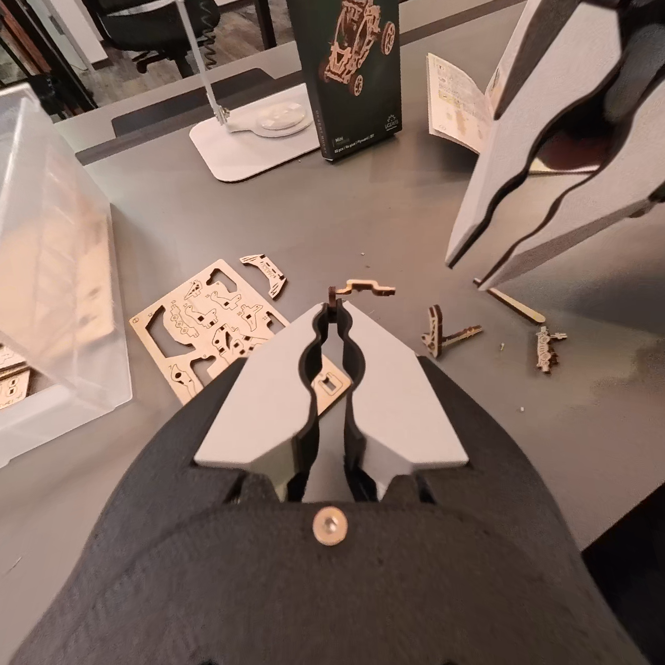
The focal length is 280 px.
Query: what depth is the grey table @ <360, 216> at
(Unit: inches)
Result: Estimated at 10.3 inches.
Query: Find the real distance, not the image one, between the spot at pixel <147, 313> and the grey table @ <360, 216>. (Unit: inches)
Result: Straight line: 8.0 inches.
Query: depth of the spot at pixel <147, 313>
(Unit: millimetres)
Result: 227 millimetres, roughly.
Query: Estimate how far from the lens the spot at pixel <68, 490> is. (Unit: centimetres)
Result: Approximately 16.9 centimetres.
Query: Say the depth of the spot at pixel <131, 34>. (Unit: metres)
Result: Approximately 1.278 metres.
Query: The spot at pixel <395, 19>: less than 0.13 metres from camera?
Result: No
